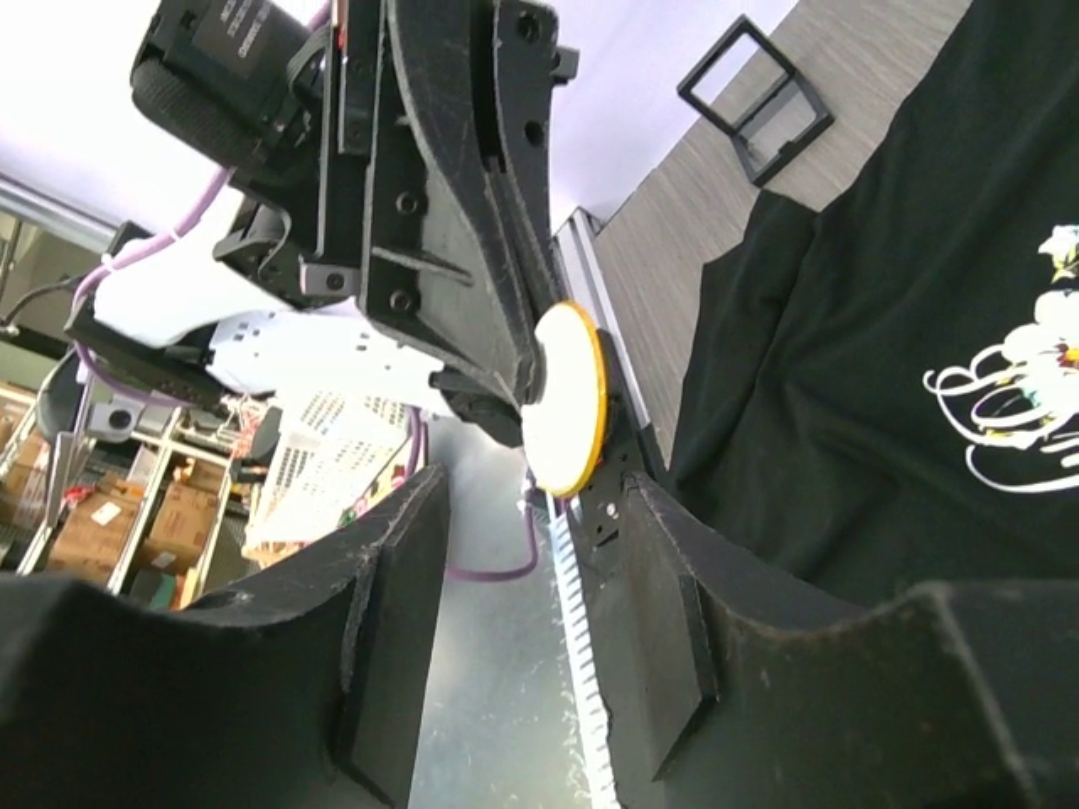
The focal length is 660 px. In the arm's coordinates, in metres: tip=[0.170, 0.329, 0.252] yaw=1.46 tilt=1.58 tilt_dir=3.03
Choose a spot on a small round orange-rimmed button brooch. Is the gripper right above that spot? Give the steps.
Small round orange-rimmed button brooch: pixel (565, 423)
Spot straight below the gripper: (987, 687)
Error right in the image: about 0.018 m, after correcting for the viewing angle (in raw pixels, the point is left of the landing spot)
Error up in the image: about 0.005 m
Image right, in the arm's axes = (cos(yaw), sin(yaw)) = (cos(1.46), sin(1.46)) = (0.111, 0.994)
Image up, in the arm's axes = (-sin(yaw), cos(yaw)) = (-0.994, 0.111)
Move = error right * image right + error up * image up = 0.018 * (0.111, 0.994) + 0.005 * (-0.994, 0.111) = (-0.003, 0.018) m
Goal = tip + move = (0.170, 0.329) + (-0.003, 0.018) = (0.167, 0.347) m
Length of the move = sqrt((-0.003)^2 + 0.018^2) = 0.018 m
Lined up (within 0.02 m)? 0.018 < 0.02, so yes
